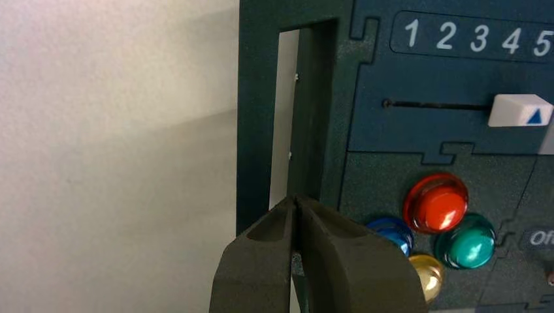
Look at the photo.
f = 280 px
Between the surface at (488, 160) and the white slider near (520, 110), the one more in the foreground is the white slider near (520, 110).
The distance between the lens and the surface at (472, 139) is 0.14 m.
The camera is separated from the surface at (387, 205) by 0.14 m.
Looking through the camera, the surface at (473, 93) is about 0.13 m away.
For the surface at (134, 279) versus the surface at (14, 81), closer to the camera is the surface at (14, 81).
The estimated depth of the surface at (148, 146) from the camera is 0.20 m.
